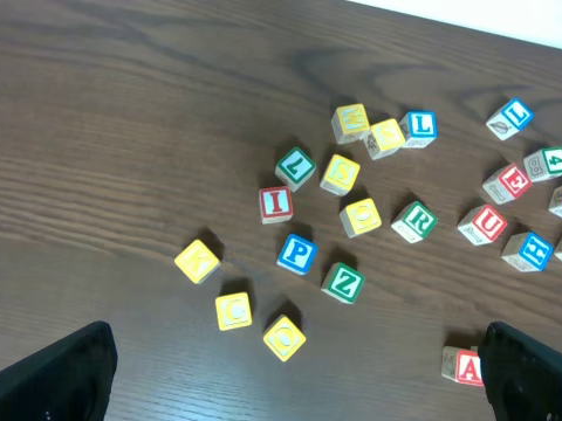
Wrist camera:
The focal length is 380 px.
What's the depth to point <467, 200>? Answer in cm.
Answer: 42.2 centimetres.
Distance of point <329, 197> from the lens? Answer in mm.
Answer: 410 millimetres.
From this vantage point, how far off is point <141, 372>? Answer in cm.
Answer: 36.0 centimetres.
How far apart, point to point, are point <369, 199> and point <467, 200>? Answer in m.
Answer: 0.129 metres.
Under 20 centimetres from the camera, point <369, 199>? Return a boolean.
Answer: False
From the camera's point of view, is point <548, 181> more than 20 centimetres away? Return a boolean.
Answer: True
